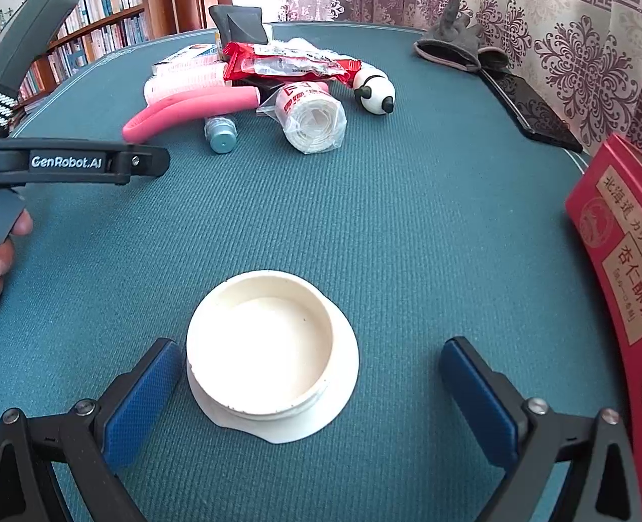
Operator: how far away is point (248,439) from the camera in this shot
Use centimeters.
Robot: 9.3 cm.
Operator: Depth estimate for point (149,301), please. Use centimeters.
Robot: 12.4 cm.
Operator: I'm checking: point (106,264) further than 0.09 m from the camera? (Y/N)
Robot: Y.
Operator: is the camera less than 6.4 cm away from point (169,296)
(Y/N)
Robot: N.
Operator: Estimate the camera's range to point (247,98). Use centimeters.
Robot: 18.8 cm.
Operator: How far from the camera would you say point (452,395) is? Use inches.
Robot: 3.8 in.
